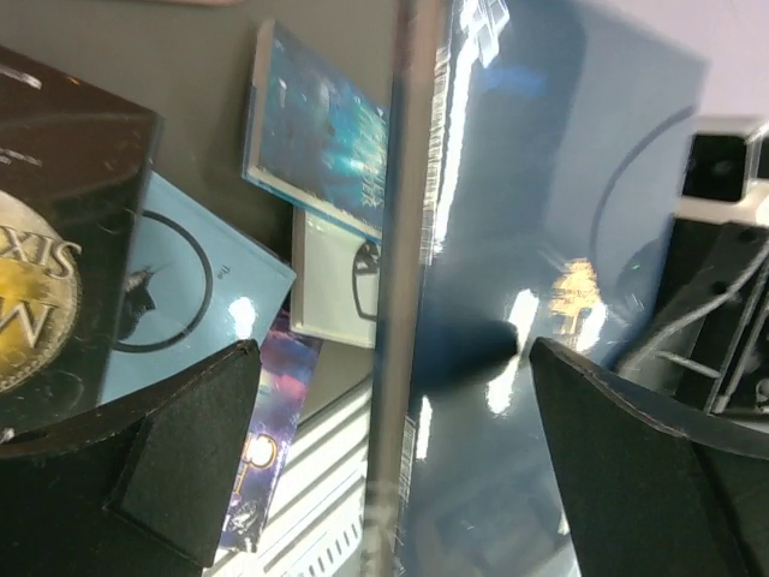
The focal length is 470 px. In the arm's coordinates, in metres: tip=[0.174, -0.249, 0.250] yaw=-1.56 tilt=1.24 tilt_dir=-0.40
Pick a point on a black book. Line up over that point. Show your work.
Black book: at (76, 143)
Where the gripper would land: (393, 349)
Gap right in the picture ≈ -0.048 m
Gap up in the picture ≈ 0.120 m
Picture right, in the arm's axes = (cos(yaw), sin(yaw)) = (cos(-1.56), sin(-1.56)) = (0.011, -1.000)
Picture up, in the arm's axes = (-sin(yaw), cos(yaw)) = (1.000, 0.011)
Move = gap right × picture right + gap up × picture up = -0.048 × (0.011, -1.000) + 0.120 × (1.000, 0.011) = (0.119, 0.049) m
Target = tip + move = (0.174, -0.249) + (0.119, 0.049) = (0.293, -0.200) m
Distance to move = √(0.119² + 0.049²) = 0.129 m
Already lined up (within 0.02 m)? 0.129 ≥ 0.02, so no
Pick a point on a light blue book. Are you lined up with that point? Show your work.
Light blue book: at (207, 289)
Where the gripper would land: (393, 349)
Gap right in the picture ≈ 0.040 m, after correcting for the viewing angle (in raw pixels, the point is left of the landing spot)
Gap up in the picture ≈ 0.050 m
Picture right, in the arm's axes = (cos(yaw), sin(yaw)) = (cos(-1.56), sin(-1.56)) = (0.011, -1.000)
Picture up, in the arm's axes = (-sin(yaw), cos(yaw)) = (1.000, 0.011)
Move = gap right × picture right + gap up × picture up = 0.040 × (0.011, -1.000) + 0.050 × (1.000, 0.011) = (0.050, -0.039) m
Target = tip + move = (0.174, -0.249) + (0.050, -0.039) = (0.224, -0.288) m
Distance to move = √(0.050² + (-0.039)²) = 0.063 m
Lined up (within 0.02 m)? 0.063 ≥ 0.02, so no
